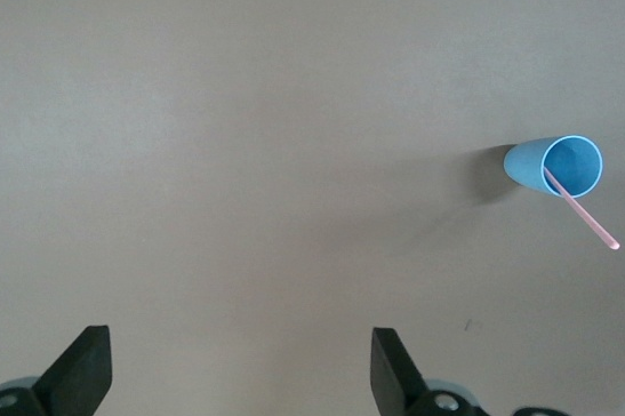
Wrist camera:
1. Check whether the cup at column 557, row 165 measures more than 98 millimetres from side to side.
no
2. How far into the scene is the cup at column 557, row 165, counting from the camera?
around 601 millimetres
